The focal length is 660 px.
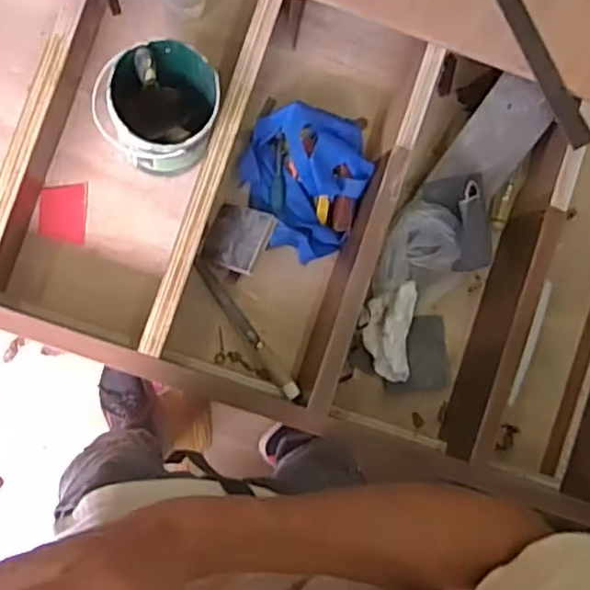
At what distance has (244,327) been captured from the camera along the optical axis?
1205mm

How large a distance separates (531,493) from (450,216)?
498mm

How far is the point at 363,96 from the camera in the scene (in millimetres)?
1267

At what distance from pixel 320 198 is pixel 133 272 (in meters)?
0.368

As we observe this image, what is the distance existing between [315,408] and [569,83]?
69.2 cm

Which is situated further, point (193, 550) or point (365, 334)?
point (365, 334)

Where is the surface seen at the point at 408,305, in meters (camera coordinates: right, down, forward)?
(0.203, 0.020, 1.226)

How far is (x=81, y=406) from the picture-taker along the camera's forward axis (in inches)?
53.49

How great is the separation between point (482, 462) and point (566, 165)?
0.526 meters

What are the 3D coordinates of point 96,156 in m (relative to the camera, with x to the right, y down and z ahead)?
(-0.365, -0.252, 1.169)

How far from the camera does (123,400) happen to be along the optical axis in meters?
1.323

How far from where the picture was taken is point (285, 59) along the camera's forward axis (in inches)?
49.53

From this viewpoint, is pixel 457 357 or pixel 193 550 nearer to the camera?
pixel 193 550

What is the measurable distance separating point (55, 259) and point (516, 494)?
0.901 metres

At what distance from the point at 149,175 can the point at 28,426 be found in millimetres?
596

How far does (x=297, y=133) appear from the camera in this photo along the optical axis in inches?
46.30

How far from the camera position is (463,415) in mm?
1246

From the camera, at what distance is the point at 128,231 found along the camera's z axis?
119.2 centimetres

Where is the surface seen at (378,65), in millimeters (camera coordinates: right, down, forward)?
(150, -426, 1247)

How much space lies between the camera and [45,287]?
45.42 inches
